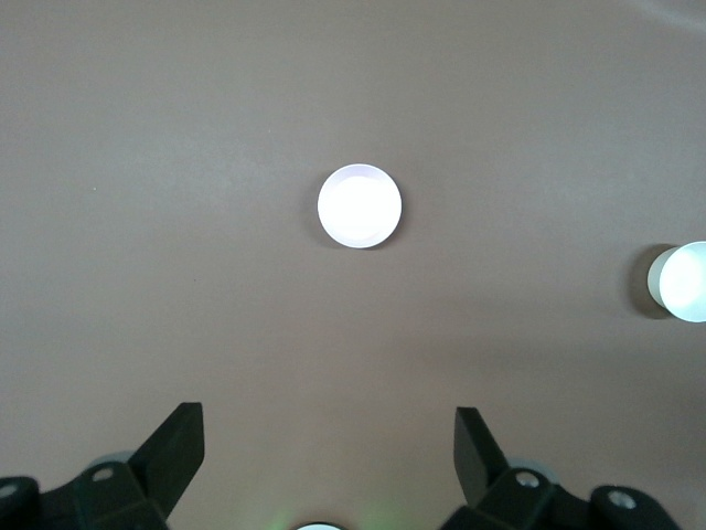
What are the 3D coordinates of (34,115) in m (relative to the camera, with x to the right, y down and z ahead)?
(-0.490, -0.235, 0.645)

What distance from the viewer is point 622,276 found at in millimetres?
663

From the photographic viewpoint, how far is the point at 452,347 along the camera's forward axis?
676 millimetres

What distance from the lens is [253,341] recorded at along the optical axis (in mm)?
679

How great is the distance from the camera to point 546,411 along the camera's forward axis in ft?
2.24

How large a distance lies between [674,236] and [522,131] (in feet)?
0.95

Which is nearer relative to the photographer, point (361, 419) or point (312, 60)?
point (312, 60)

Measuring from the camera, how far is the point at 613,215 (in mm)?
654

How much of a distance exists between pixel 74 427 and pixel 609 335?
878mm

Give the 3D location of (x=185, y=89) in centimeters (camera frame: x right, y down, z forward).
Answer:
(-25.7, -27.1, 64.0)

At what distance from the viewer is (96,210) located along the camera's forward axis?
66.0 centimetres

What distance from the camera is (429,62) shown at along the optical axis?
0.63 metres

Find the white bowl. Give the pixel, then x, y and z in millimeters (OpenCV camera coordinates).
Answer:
(680, 283), at (471, 20, 617)

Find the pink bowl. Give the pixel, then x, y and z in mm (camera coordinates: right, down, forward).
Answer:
(357, 207), at (2, -96, 656)

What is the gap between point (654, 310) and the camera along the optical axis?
667mm

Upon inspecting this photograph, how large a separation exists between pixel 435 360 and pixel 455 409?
3.42 inches

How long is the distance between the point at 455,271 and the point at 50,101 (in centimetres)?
67.0

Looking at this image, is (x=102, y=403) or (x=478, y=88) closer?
(x=478, y=88)
